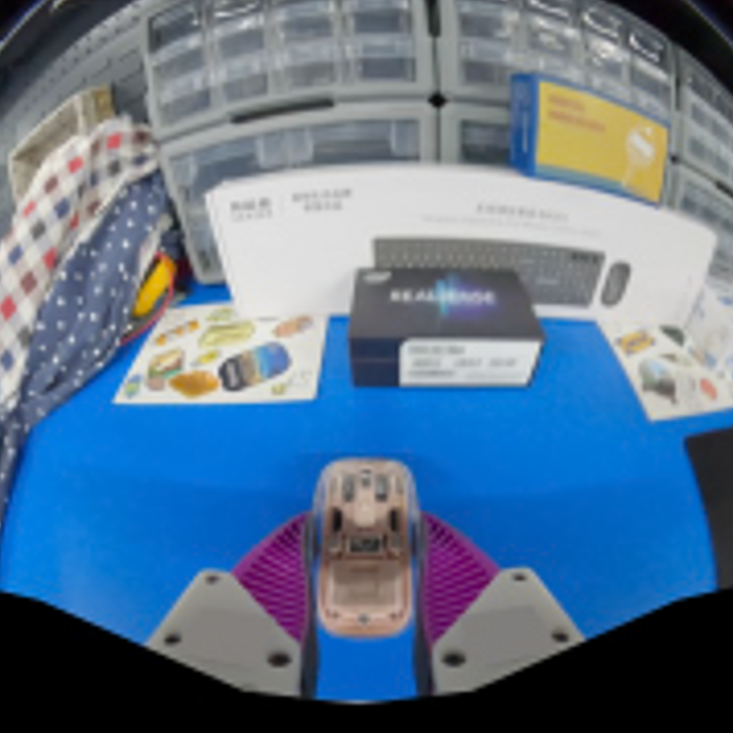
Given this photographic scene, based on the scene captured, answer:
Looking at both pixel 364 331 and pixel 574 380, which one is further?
pixel 574 380

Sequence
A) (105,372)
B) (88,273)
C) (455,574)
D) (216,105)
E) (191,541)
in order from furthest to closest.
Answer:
(105,372) > (88,273) > (216,105) > (191,541) > (455,574)

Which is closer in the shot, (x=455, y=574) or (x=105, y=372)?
(x=455, y=574)

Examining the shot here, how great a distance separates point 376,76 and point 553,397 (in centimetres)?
31.8

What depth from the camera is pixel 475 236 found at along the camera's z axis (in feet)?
0.925

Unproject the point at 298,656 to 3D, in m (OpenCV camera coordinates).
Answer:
(-0.016, 0.068, 0.063)

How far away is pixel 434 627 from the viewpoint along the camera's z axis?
3.00 inches

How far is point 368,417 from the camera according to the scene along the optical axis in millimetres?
264

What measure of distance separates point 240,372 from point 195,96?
28.7 centimetres

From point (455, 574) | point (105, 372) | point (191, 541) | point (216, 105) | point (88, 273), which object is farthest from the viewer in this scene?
point (105, 372)

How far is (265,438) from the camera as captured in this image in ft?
0.840

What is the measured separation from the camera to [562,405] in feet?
0.844

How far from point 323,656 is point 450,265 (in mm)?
306

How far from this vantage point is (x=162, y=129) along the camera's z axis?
26.7 centimetres

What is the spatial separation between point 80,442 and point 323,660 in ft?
0.959

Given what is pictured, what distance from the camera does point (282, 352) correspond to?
1.047 ft

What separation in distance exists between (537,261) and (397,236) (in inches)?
5.08

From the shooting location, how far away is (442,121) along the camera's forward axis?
26.5 cm

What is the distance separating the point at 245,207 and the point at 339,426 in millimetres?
199

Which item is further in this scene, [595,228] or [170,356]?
[170,356]

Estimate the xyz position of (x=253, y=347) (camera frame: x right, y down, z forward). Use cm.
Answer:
(-10.6, -1.8, 32.6)

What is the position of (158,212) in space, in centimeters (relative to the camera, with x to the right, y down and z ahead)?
(-23.3, -17.7, 33.0)

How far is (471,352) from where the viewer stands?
0.250 meters
